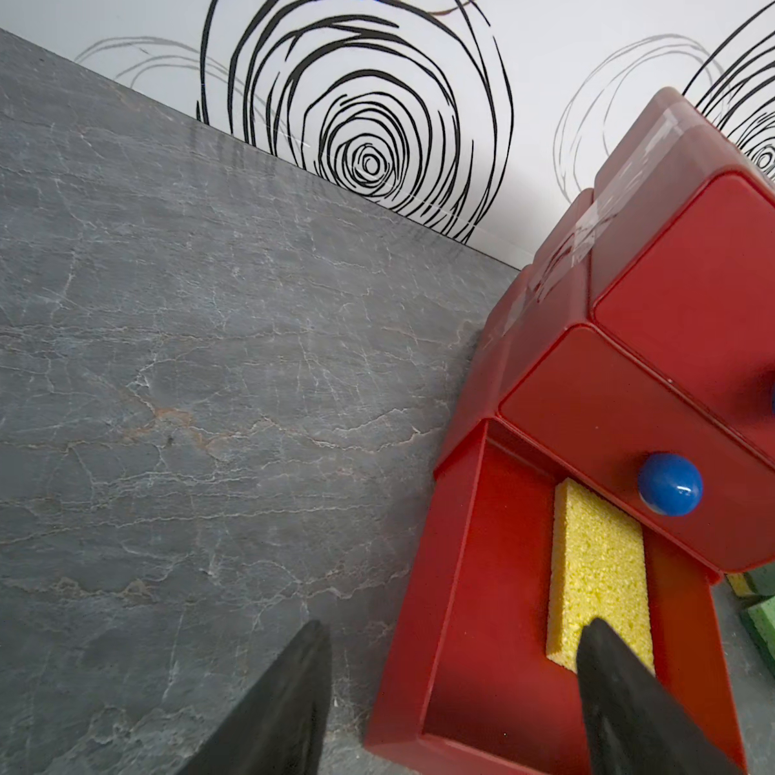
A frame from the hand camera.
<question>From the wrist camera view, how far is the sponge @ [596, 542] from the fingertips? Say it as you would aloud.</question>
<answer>two hundred forty-seven millimetres</answer>
